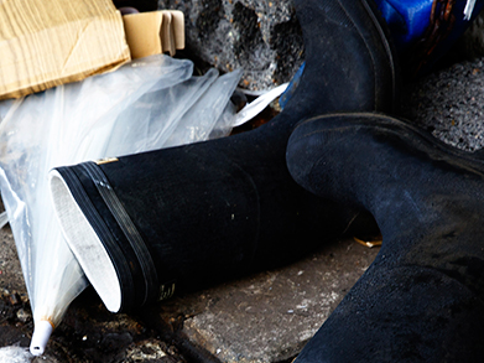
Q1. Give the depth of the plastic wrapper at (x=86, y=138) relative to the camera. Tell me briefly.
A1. Around 1.38m.

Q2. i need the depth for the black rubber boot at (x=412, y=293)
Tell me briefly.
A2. It's about 1.04m away.

